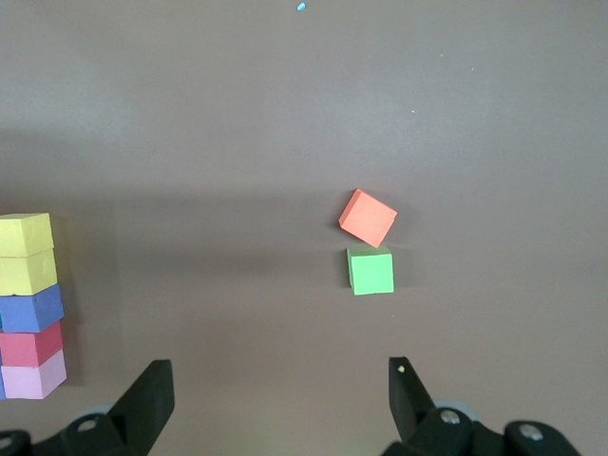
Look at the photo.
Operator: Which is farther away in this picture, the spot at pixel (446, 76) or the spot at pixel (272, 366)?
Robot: spot at pixel (272, 366)
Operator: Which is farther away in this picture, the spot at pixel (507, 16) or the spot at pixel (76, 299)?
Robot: spot at pixel (76, 299)
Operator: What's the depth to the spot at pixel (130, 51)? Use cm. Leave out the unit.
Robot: 55
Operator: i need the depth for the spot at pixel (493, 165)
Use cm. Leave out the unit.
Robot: 55
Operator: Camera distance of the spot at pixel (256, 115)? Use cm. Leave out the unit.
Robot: 56
